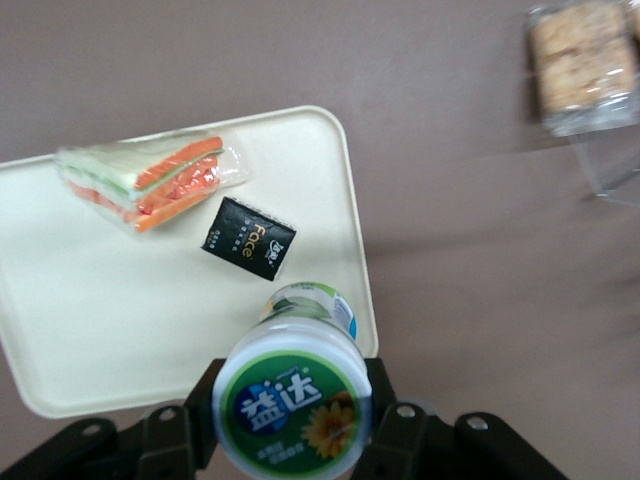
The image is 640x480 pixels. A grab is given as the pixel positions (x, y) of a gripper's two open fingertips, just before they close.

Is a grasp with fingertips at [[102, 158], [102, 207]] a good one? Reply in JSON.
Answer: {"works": false, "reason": "too_narrow"}

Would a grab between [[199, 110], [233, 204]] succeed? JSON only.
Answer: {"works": false, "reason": "misses"}

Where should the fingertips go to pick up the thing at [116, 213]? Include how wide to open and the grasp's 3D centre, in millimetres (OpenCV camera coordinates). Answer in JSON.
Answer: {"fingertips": [[117, 143], [125, 235]], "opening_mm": 73, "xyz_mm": [-163, -40, 307]}

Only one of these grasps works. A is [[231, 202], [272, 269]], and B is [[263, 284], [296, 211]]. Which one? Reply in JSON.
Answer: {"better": "B", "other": "too_narrow"}

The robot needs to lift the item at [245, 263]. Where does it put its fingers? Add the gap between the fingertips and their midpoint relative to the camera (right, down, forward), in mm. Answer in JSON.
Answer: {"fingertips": [[237, 270], [268, 200]], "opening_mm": 76, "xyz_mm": [-69, -4, 372]}

